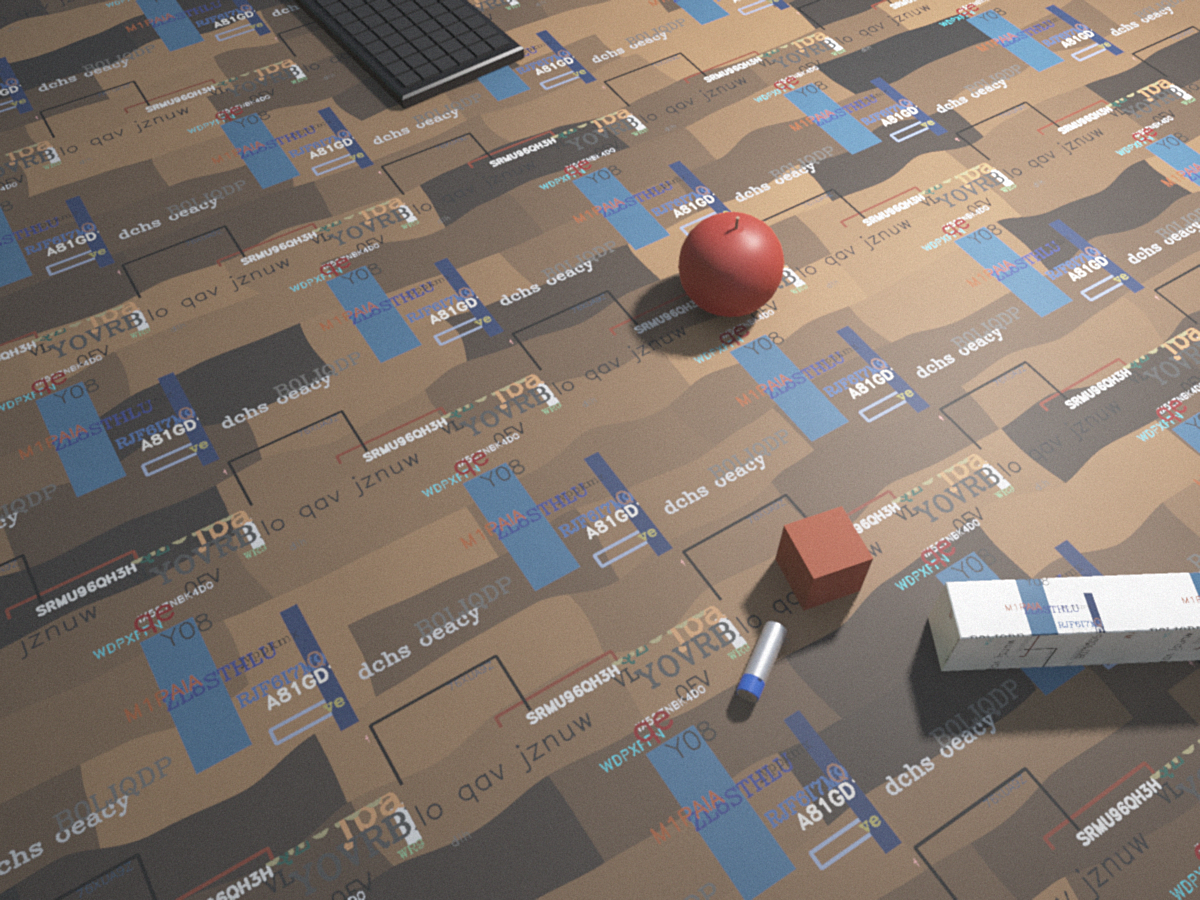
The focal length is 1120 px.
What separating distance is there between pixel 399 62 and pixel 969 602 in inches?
27.22

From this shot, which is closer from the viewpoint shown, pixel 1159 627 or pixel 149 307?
pixel 1159 627

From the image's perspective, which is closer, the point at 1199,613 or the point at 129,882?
the point at 129,882

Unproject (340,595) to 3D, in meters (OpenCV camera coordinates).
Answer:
(-0.165, 0.092, 0.713)

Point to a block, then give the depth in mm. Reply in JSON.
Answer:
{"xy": [823, 558], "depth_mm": 686}

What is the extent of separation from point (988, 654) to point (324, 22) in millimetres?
817

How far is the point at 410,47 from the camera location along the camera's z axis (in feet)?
3.378

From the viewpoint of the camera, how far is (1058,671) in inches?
27.06

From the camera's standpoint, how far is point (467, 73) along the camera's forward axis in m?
1.018

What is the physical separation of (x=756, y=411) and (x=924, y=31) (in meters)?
0.508

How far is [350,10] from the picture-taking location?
106.7 cm

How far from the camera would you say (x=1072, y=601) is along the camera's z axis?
66.5 cm

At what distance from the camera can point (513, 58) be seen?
103.9 centimetres

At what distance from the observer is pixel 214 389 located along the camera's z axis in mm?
812

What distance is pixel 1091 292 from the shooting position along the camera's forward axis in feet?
2.881

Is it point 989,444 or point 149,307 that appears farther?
point 149,307

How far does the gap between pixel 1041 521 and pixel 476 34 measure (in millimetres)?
667

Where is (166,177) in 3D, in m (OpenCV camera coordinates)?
(-0.365, -0.230, 0.946)
